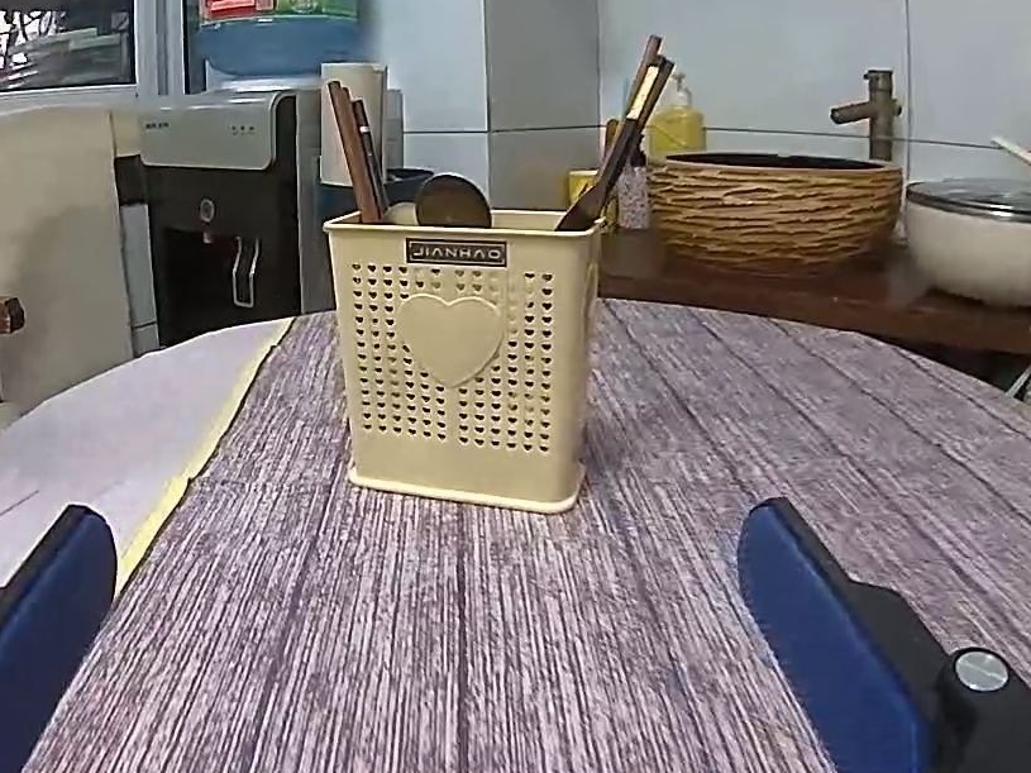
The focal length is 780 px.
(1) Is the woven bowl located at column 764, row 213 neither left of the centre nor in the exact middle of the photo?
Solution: Yes
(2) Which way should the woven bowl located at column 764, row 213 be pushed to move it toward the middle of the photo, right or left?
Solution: Left
